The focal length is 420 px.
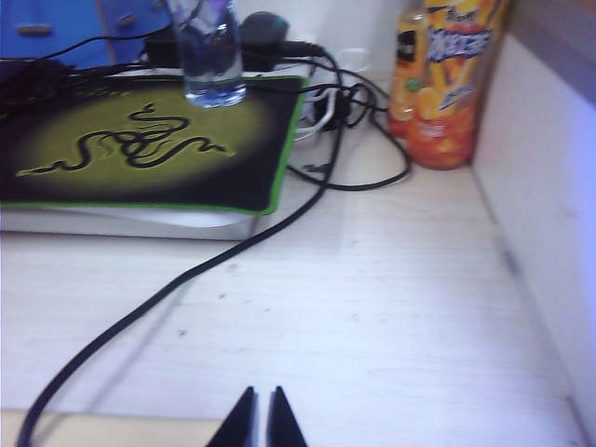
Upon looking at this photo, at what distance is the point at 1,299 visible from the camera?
30.2cm

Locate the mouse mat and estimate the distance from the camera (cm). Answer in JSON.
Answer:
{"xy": [140, 140], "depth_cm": 35.5}

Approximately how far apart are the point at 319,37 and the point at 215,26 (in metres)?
0.295

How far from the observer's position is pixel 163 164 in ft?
1.060

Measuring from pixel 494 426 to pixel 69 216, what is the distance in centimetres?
31.6

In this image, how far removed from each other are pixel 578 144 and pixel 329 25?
0.461 m

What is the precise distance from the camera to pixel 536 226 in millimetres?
291

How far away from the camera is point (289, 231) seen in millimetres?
360

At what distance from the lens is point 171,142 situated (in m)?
0.352

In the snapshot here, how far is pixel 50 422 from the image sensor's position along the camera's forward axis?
22.8cm

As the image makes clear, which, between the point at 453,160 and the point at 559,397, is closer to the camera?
the point at 559,397

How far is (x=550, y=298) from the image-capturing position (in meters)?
0.268

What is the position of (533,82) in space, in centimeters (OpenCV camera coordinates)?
(16.6, -10.1, 30.7)

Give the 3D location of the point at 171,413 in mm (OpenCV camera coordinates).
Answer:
(-73, 106, 235)

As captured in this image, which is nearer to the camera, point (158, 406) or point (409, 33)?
point (158, 406)

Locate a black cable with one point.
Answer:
(183, 277)

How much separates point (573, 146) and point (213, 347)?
0.819ft

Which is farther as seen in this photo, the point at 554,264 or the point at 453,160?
the point at 453,160

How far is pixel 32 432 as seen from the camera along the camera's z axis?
0.222 meters
